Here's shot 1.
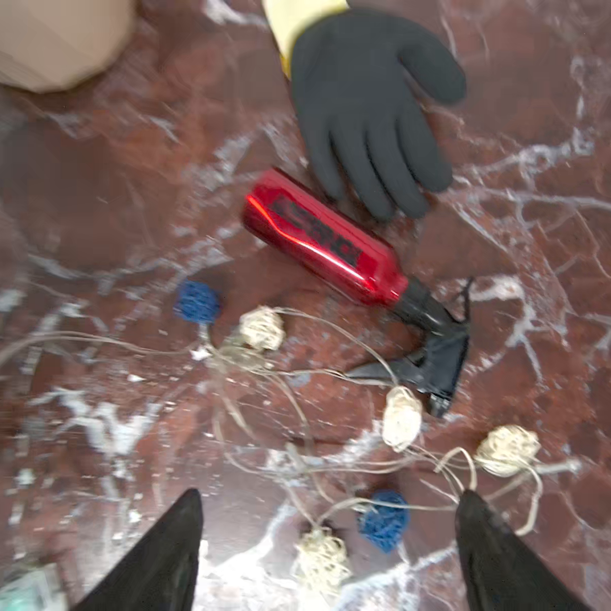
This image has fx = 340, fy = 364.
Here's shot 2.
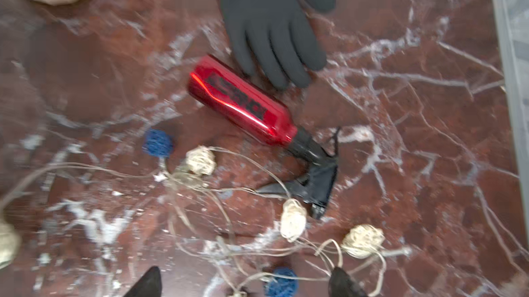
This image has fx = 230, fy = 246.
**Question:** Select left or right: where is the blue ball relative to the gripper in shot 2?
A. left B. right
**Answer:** A

